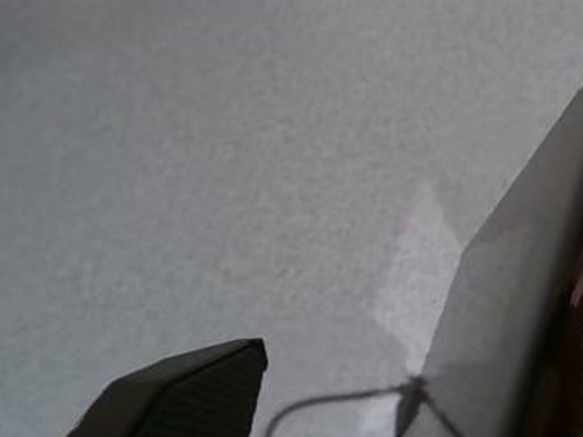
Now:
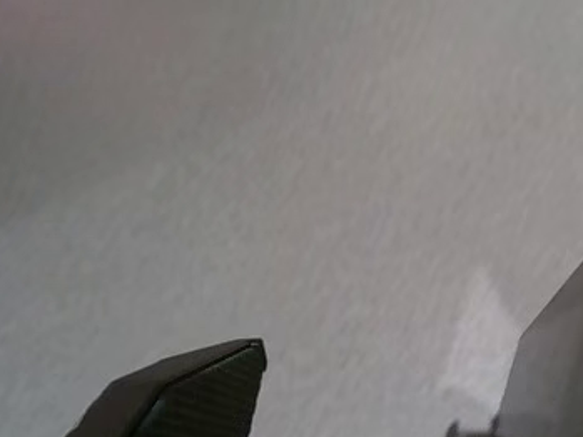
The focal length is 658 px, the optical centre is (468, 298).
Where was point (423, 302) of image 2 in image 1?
[366, 214]
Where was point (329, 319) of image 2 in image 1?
[268, 227]
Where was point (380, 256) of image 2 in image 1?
[322, 164]
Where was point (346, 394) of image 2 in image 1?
[283, 304]
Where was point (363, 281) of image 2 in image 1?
[304, 189]
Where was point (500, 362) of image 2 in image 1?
[442, 277]
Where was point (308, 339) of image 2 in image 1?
[245, 246]
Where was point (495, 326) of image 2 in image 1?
[438, 240]
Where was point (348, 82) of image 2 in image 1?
out of view
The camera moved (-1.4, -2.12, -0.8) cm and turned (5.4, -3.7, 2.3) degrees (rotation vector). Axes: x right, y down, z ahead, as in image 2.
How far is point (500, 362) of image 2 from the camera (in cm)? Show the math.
Same point in image 1: (442, 277)
Lens distortion: small
With the camera's turn undone = (442, 277) rotated by (-5.4, 3.7, -2.3) degrees = (485, 339)
Shift in y = 339 - 362 = -23 px
Pixels from centre = 339 - 298 = 41 px
Depth = (focal length × move down - pixels from centre × move ahead) / shift = (658 × (-2.12) - 41 × (-0.8)) / (-23) = (-1394.96 - (-32.8)) / (-23) = -1362.16 / (-23) = 59.2 cm
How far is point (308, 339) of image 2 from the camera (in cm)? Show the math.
Same point in image 1: (245, 246)
Lens distortion: small
With the camera's turn undone = (245, 246) rotated by (-5.4, 3.7, -2.3) degrees = (291, 316)
Shift in y = 316 - 339 = -23 px
Pixels from centre = 316 - 298 = 18 px
Depth = (focal length × move down - pixels from centre × move ahead) / shift = (658 × (-2.12) - 18 × (-0.8)) / (-23) = (-1394.96 - (-14.4)) / (-23) = -1380.56 / (-23) = 60.0 cm
